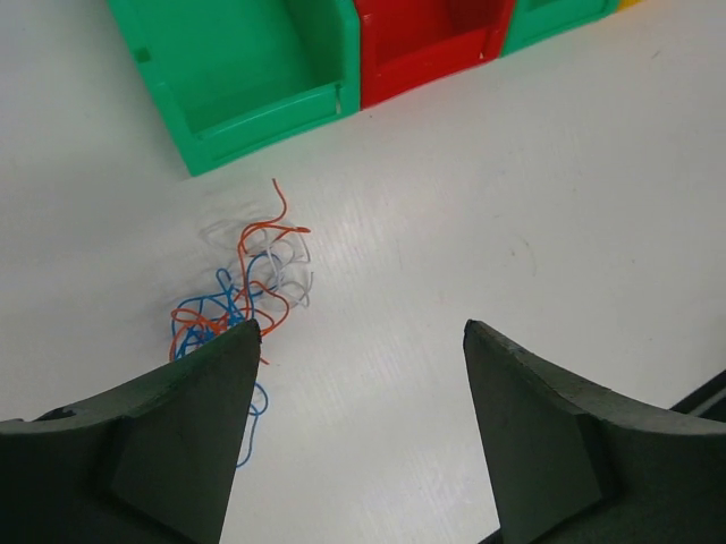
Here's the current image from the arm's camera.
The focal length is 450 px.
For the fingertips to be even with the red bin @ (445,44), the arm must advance 234mm.
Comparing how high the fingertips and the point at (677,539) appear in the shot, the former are higher.
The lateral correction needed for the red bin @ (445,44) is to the right.
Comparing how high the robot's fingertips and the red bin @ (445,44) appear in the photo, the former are lower.
